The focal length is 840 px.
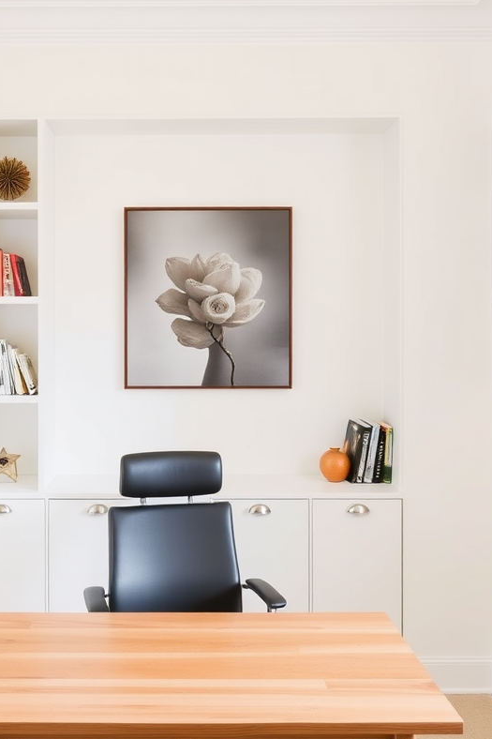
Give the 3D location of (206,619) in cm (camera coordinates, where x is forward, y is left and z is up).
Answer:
(240, 11, -70)

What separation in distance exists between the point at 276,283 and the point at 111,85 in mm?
1130

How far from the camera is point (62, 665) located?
2.03 meters

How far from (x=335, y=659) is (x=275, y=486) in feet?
5.11

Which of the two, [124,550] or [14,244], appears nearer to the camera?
[124,550]

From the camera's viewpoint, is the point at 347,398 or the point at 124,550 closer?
the point at 124,550

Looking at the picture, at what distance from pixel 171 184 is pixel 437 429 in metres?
1.60

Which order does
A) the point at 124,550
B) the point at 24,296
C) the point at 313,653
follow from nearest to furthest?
the point at 313,653 → the point at 124,550 → the point at 24,296

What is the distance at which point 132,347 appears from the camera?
3.83m

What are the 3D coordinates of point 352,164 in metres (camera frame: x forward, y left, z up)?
(3.89, -0.49, 0.94)

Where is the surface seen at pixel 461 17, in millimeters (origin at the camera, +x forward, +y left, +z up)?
(3489, -879, 1444)

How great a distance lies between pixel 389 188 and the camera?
12.5 feet

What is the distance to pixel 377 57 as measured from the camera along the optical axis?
11.6 feet

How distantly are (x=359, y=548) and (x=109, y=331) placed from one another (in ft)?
4.78

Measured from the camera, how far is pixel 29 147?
3.76m

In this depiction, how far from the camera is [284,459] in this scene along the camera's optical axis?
12.9ft

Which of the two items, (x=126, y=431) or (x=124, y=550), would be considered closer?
(x=124, y=550)

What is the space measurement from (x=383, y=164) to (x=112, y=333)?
1.46 m

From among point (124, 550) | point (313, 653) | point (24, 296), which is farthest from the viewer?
point (24, 296)

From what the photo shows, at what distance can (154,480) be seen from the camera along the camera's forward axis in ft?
9.03

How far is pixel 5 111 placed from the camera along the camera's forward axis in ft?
11.3

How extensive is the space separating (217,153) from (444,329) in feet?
4.21

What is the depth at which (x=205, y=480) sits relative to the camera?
2802 millimetres
